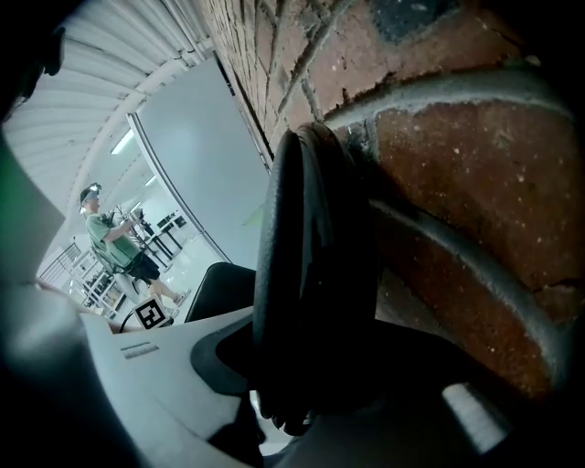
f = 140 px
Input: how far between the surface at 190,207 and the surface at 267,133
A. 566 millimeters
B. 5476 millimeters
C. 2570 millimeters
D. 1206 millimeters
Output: A. 566 millimeters
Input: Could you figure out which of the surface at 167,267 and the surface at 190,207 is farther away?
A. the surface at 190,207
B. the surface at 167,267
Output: B. the surface at 167,267
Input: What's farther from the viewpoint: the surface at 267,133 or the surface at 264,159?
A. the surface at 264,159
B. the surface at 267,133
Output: A. the surface at 264,159
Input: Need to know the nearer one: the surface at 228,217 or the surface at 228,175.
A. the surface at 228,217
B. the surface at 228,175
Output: B. the surface at 228,175
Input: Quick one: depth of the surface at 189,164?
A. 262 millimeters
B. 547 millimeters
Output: B. 547 millimeters
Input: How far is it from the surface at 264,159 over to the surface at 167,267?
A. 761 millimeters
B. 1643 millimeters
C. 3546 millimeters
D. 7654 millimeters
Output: C. 3546 millimeters
